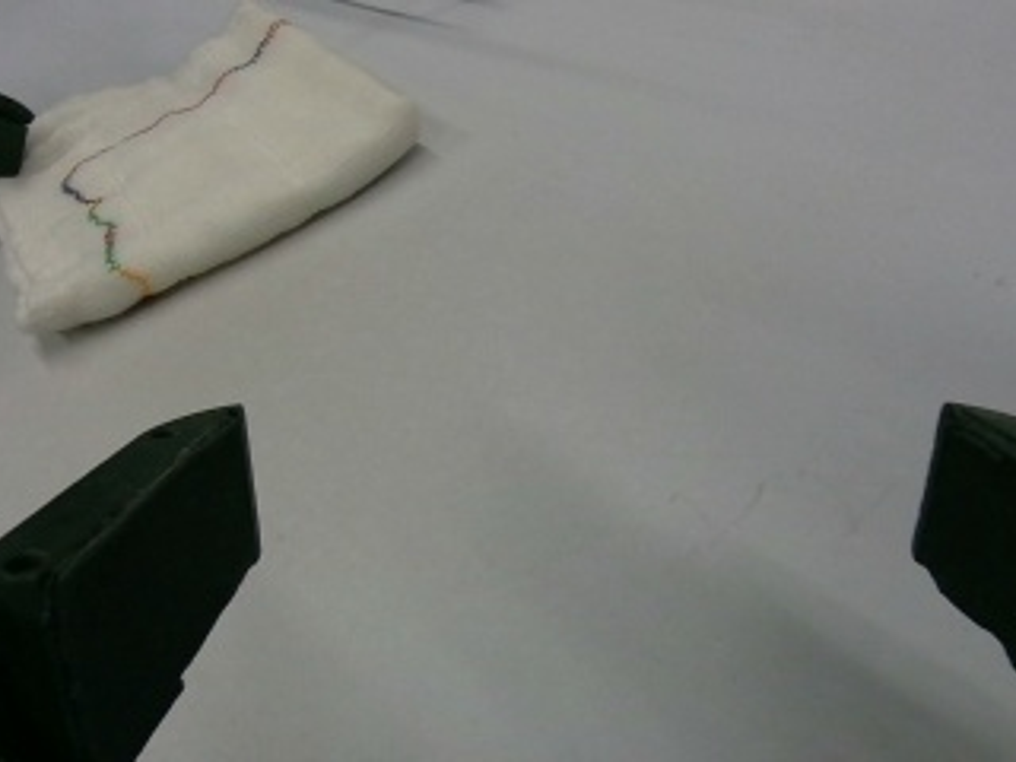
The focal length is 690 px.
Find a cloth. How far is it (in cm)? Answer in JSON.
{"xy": [185, 163], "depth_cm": 24.2}
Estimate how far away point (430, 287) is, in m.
0.20
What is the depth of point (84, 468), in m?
0.19
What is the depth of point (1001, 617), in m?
0.08
